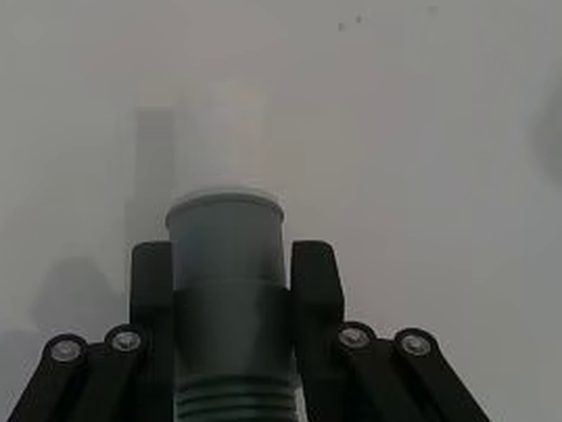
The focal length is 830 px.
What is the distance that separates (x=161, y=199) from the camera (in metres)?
0.204

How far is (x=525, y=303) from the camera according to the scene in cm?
20.1

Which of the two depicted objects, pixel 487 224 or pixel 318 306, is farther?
pixel 487 224

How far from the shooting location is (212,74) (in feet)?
0.721

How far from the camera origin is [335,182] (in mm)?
210

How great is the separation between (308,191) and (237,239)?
0.146 ft

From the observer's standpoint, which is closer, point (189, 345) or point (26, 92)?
point (189, 345)

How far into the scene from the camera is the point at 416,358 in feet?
0.492

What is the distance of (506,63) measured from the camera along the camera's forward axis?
0.229m

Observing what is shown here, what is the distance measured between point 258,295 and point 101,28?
100mm

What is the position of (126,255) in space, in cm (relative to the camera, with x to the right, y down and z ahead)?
(-3.7, 1.1, 19.7)

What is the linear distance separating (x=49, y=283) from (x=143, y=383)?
0.058m

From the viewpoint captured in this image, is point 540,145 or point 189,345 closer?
point 189,345

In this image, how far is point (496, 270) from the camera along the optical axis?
204 mm

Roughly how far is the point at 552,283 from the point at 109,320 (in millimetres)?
106

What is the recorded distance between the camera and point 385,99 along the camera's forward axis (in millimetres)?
221

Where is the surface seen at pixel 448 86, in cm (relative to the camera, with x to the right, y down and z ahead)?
(4.4, -3.3, 22.4)

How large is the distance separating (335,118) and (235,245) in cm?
6.4

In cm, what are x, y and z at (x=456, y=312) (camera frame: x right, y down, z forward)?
(4.1, 2.4, 19.9)

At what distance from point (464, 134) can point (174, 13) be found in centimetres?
8.5

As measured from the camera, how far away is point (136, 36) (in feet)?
0.730
